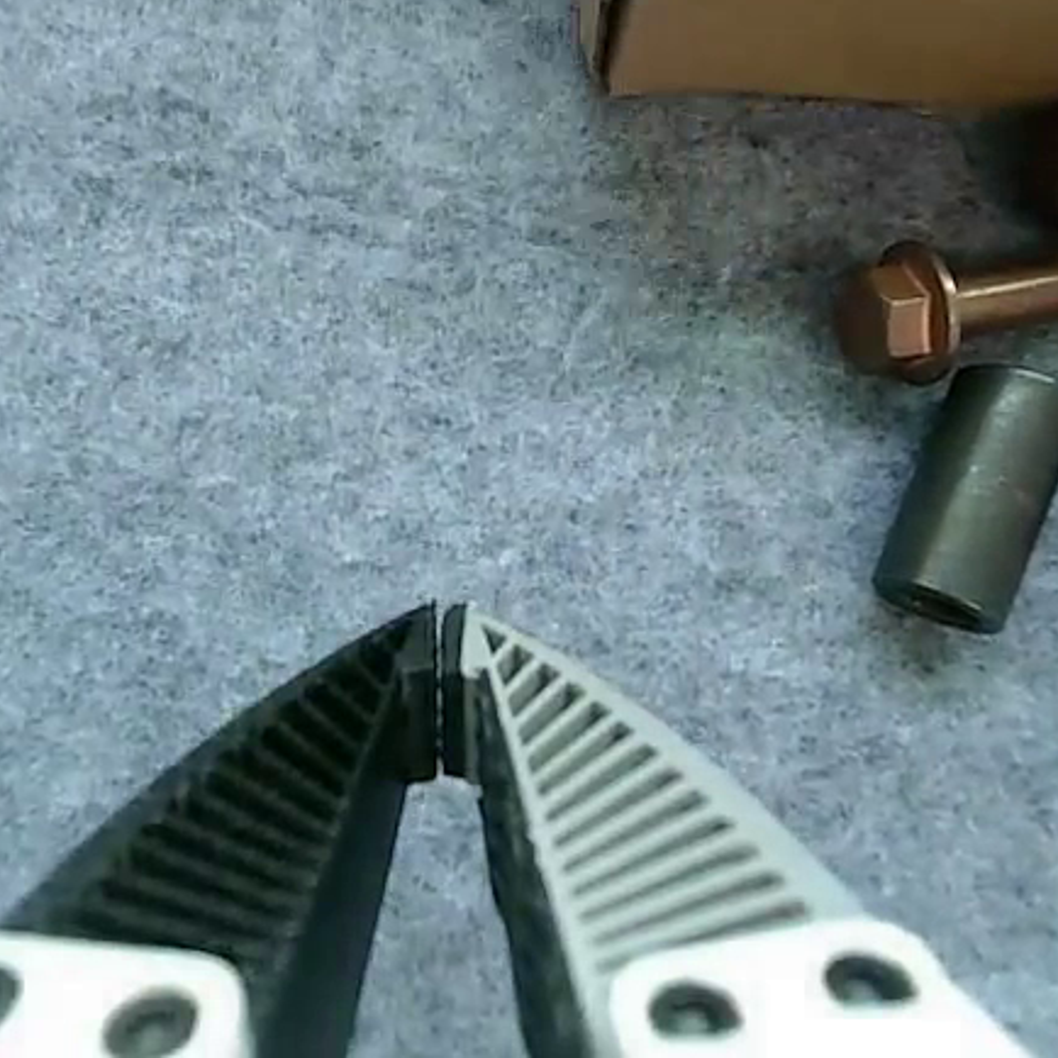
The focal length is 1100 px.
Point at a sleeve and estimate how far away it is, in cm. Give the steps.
Pixel: (978, 496)
Edge pixels: (931, 618), (1026, 370)
Size in pixels = √((1026 - 931)² + (618 - 370)²) = 266 px
True size ≈ 3.4 cm
Distance from the camera = focal length × true size / size in pixels = 1100 × 3.4 / 266 = 14.1 cm
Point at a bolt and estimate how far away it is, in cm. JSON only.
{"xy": [1042, 286], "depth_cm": 15.0}
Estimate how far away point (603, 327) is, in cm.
15.6
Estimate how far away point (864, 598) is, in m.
0.150
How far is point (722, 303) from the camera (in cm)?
15.7
